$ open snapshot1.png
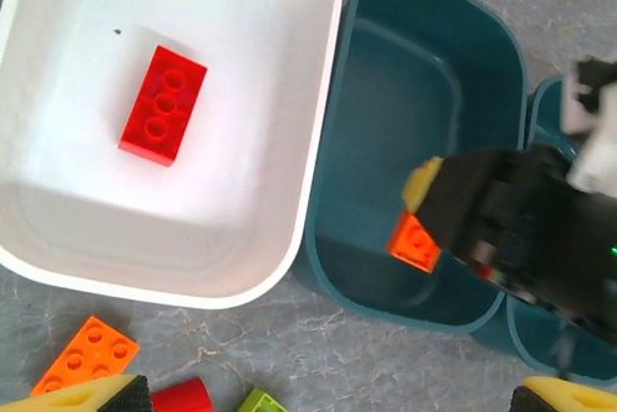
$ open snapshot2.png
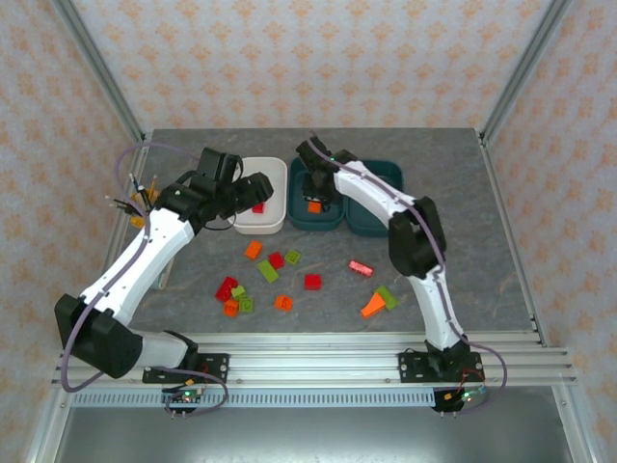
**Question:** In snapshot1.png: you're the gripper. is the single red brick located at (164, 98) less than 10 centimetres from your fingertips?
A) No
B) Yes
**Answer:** A

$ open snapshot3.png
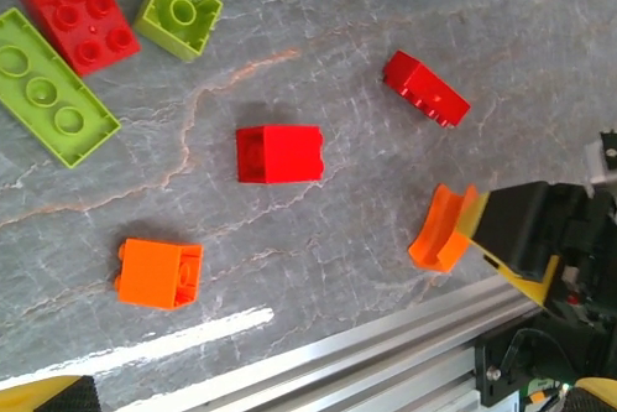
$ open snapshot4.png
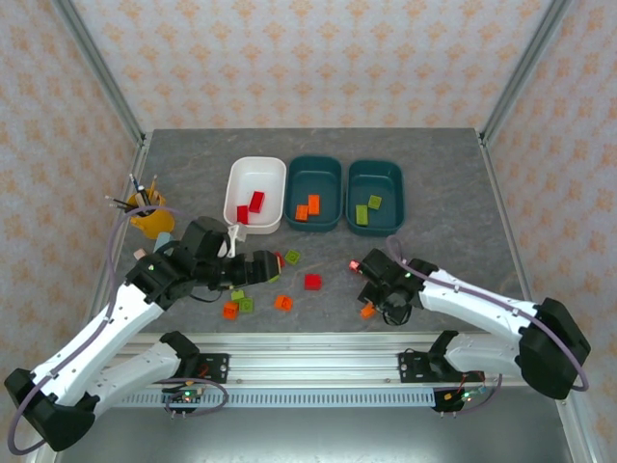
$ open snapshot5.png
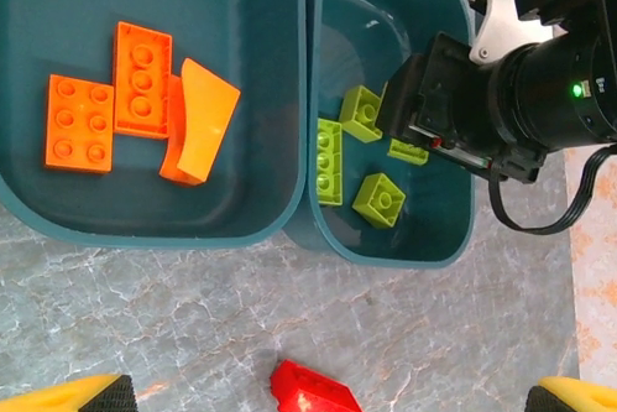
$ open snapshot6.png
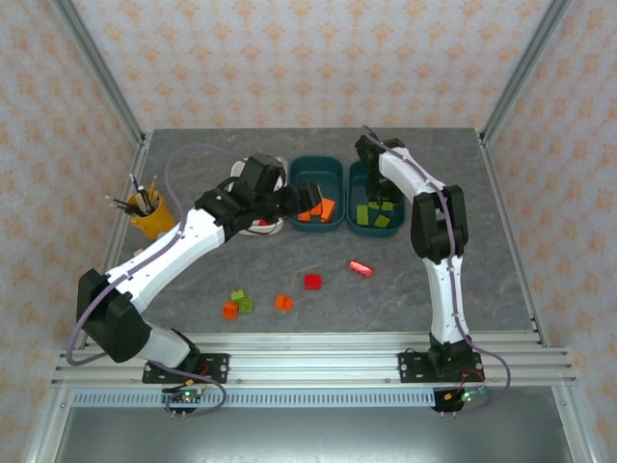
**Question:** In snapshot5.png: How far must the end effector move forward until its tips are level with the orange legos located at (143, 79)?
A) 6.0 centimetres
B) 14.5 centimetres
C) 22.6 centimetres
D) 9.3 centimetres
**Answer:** C

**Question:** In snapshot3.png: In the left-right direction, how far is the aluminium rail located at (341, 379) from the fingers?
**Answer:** Right: 0.9 centimetres

